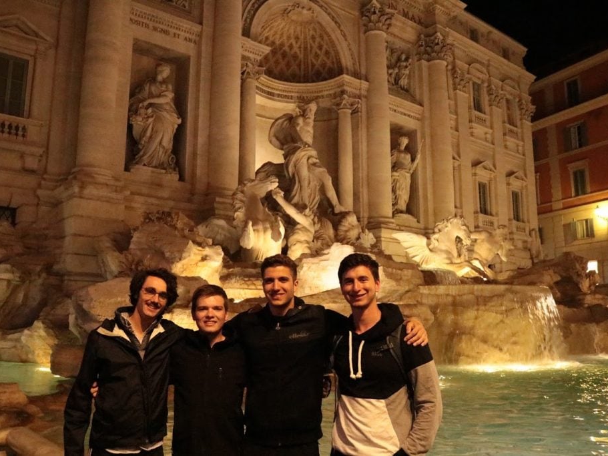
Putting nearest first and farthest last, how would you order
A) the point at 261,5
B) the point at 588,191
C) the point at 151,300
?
the point at 151,300 < the point at 261,5 < the point at 588,191

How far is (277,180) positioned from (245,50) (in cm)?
543

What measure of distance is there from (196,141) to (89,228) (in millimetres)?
3756

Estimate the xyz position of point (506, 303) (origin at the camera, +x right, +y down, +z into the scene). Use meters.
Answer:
(3.37, 1.25, 9.19)

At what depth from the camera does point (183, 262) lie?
26.7 ft

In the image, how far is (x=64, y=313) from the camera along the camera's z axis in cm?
850

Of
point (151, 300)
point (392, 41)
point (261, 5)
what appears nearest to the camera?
point (151, 300)

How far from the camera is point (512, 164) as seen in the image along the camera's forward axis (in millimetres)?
23769

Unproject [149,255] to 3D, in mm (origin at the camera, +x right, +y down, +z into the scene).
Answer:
(-2338, 415, 8304)

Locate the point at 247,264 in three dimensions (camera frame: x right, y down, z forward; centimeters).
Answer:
(-100, 64, 969)

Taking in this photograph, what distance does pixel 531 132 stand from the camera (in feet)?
88.7

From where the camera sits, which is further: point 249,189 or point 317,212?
point 317,212

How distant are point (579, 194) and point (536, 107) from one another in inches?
215

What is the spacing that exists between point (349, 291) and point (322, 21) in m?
16.3

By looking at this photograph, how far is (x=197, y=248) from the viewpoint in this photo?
8.37 m

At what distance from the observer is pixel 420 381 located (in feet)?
6.17

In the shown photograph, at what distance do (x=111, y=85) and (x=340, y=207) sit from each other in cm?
624

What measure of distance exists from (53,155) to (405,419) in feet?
36.6

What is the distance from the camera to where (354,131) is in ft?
56.6

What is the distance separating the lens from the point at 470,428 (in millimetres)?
4516

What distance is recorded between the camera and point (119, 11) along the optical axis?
11.5 meters

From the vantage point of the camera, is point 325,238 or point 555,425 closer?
point 555,425

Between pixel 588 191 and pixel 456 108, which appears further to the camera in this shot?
pixel 588 191
